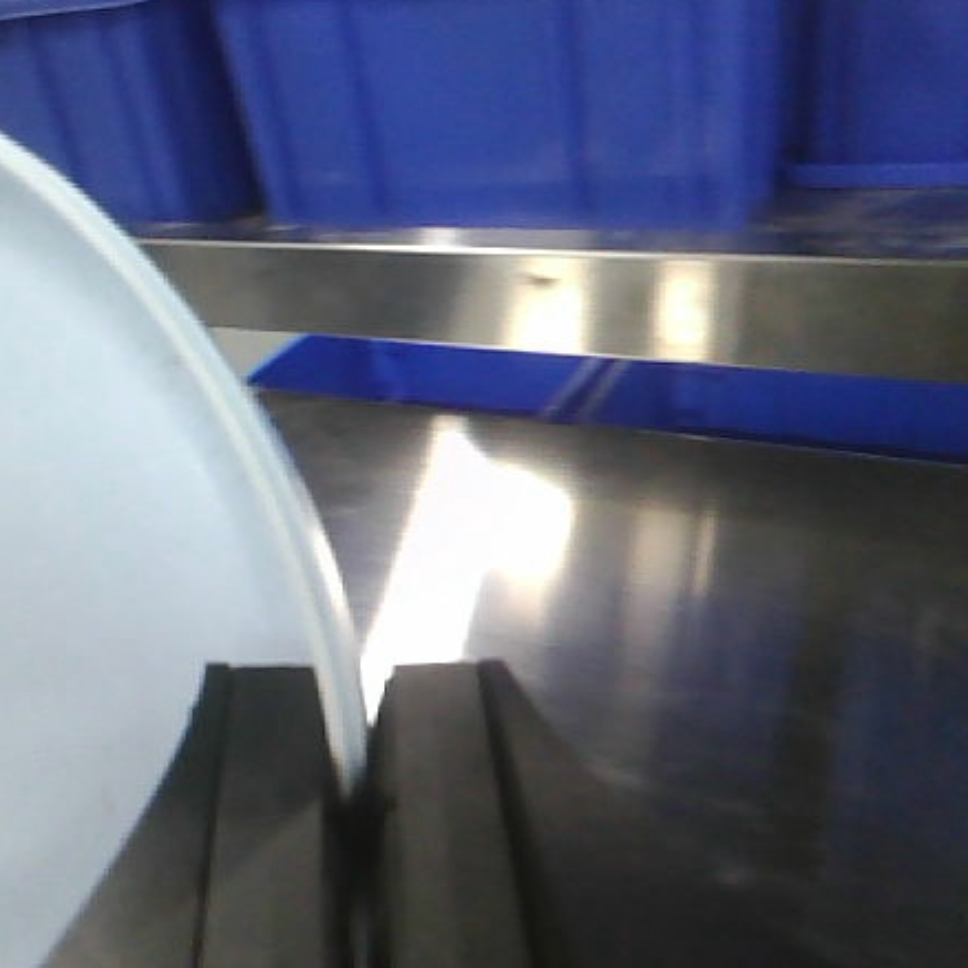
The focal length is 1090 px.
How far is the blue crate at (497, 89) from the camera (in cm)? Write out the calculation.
True size ≈ 32.3 cm
Endpoints: (239, 89), (779, 89)
Apparent size = 779 − 239 = 540 px
Depth = focal length × true size / apparent size = 1090 × 32.3 / 540 = 65.2 cm
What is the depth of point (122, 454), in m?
0.139
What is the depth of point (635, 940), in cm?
6.9
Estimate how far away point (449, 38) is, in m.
0.612
